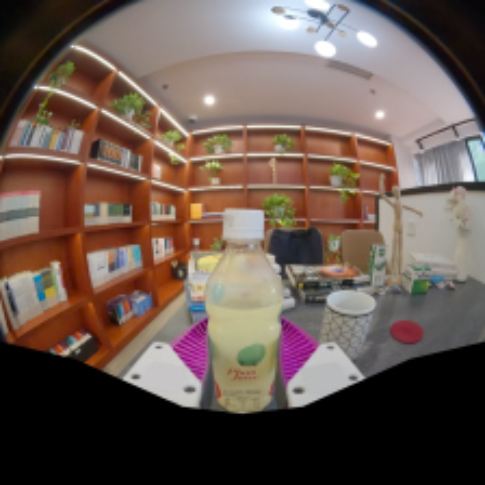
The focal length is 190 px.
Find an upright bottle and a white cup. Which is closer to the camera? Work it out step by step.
Upright bottle: at (243, 304), depth ~ 9.7 cm
White cup: at (349, 323), depth ~ 19.7 cm
Depths: 9.7 < 19.7
Closer: upright bottle
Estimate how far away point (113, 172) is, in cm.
115.0
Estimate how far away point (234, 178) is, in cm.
252.8
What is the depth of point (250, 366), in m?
0.099
